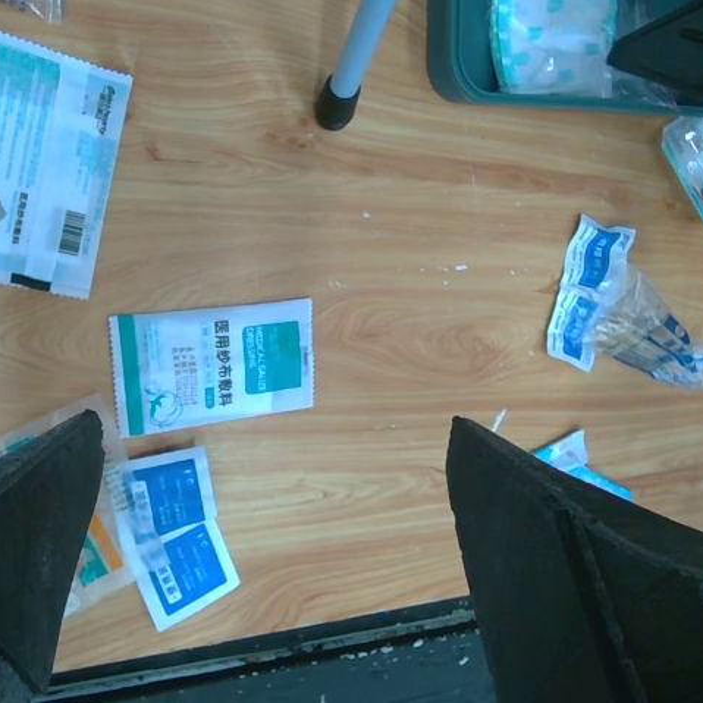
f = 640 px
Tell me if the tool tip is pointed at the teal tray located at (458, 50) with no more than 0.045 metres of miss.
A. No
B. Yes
A
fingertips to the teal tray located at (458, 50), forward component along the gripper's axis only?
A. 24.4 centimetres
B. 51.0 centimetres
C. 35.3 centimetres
A
